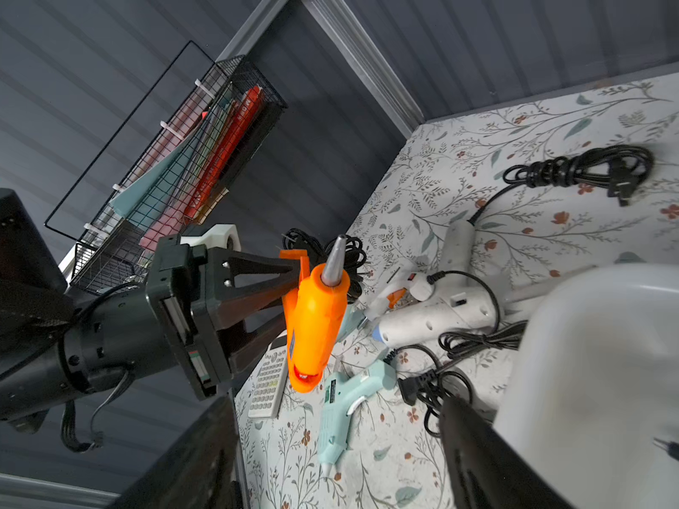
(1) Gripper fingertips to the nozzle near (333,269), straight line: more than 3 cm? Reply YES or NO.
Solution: YES.
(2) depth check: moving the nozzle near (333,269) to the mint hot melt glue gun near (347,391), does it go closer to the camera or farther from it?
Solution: Farther.
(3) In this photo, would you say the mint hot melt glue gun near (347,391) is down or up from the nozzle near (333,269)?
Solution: Down.
